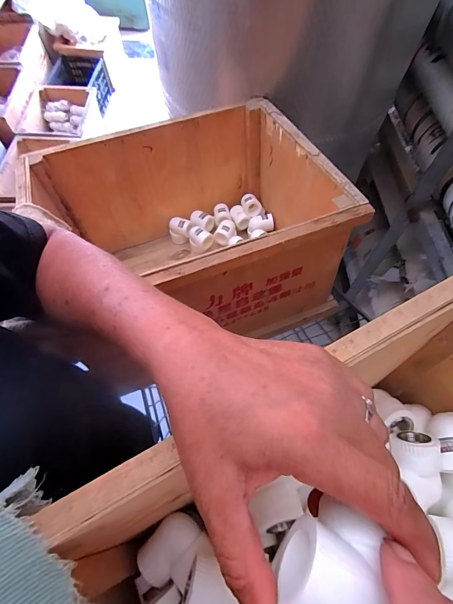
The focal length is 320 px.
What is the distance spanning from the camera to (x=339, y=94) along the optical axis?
81.8cm

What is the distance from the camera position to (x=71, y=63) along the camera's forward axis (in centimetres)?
206.3

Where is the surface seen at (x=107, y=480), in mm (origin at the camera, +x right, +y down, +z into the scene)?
(-60, 89, 166)

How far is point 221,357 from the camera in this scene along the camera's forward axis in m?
0.16

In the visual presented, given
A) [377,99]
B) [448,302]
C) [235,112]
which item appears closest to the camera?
[448,302]

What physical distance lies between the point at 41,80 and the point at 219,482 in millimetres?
2621

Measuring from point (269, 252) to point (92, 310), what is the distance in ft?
0.71

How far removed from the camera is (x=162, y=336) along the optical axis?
6.83 inches

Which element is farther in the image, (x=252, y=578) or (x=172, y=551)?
(x=172, y=551)

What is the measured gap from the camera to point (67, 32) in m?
2.00

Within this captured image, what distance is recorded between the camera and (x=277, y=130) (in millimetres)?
509

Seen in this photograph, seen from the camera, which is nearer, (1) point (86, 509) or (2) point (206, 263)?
(1) point (86, 509)

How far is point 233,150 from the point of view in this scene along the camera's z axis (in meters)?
0.60

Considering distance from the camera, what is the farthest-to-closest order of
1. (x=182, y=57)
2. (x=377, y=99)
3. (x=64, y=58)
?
(x=64, y=58) > (x=377, y=99) > (x=182, y=57)

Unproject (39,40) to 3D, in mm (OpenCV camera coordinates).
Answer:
(-1199, -1676, 1997)

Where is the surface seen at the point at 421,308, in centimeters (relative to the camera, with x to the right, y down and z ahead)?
(12.9, 0.4, 20.5)

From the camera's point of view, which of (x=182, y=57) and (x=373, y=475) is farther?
(x=182, y=57)

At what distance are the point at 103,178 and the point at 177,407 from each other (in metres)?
0.53

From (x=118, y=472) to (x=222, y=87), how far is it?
2.664 feet

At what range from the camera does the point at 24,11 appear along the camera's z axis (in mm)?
1952

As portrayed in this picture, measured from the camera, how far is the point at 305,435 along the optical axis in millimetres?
129

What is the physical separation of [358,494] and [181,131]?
0.58 metres

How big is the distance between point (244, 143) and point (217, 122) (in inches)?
2.57
